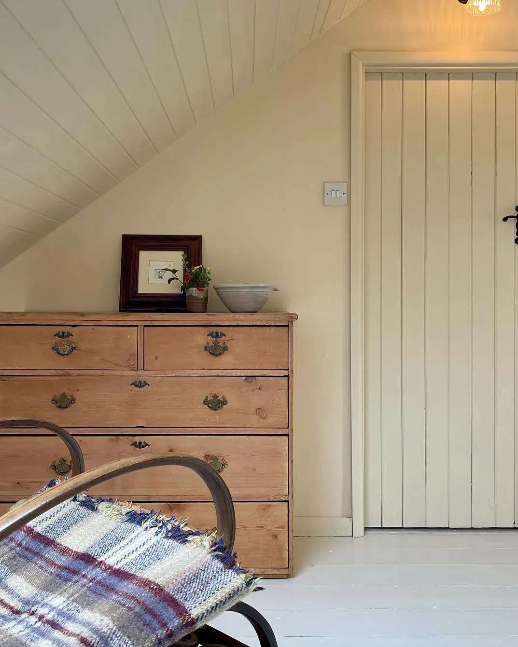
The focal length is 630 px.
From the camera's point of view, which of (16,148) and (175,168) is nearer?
(16,148)

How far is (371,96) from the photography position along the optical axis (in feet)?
8.82

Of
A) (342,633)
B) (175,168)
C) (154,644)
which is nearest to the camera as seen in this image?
(154,644)

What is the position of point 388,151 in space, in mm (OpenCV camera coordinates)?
(560, -745, 2701)

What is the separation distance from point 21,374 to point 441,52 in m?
2.13

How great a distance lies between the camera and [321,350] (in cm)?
268

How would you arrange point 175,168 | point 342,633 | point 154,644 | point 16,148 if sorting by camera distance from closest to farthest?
point 154,644 → point 16,148 → point 342,633 → point 175,168

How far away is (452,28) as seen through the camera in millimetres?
2632

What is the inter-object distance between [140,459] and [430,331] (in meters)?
1.90

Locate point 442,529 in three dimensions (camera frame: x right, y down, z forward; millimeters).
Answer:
(791, 885, 2758)

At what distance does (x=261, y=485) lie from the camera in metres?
2.26

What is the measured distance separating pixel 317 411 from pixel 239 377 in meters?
0.56

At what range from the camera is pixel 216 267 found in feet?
8.65

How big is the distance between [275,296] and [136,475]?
0.92 metres

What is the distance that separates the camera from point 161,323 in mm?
2246

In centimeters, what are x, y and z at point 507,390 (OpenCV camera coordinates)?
(107, 29, 275)

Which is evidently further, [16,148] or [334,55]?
[334,55]

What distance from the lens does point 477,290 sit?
8.94 feet

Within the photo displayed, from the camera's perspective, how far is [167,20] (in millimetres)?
1510

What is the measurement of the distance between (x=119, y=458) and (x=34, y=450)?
296 mm

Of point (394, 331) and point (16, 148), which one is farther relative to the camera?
point (394, 331)

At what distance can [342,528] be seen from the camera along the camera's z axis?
2690 mm

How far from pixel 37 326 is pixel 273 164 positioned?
3.83ft
